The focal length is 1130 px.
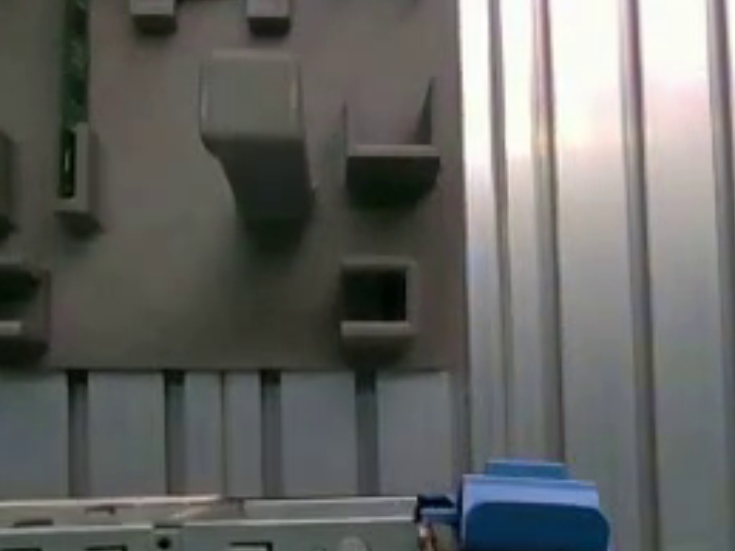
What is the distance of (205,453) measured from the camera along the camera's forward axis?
462 millimetres

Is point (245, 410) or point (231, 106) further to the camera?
point (245, 410)

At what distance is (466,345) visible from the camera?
47.4cm

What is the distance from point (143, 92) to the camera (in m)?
0.482

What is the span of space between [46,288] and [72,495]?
0.085 meters

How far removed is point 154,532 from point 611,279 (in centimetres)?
25.5

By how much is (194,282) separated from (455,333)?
110mm

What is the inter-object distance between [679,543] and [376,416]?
5.52 inches

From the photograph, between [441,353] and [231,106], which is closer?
[231,106]

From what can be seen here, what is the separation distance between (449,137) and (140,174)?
0.130 m

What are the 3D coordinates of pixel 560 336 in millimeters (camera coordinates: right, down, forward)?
(82, 26, 476)

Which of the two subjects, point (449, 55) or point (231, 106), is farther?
point (449, 55)

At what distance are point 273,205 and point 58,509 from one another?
0.144 m

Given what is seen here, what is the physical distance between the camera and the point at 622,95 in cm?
49.4

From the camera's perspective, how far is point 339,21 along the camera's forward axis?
48.8 cm

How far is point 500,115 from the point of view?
1.612 feet

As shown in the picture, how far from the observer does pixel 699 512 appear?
18.24 inches

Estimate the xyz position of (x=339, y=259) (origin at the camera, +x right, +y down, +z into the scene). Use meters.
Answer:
(-0.011, -0.006, 0.472)

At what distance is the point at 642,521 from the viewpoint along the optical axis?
1.517 feet

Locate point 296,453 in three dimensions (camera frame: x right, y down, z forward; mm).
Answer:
(-29, 74, 463)

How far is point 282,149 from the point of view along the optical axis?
35.0cm
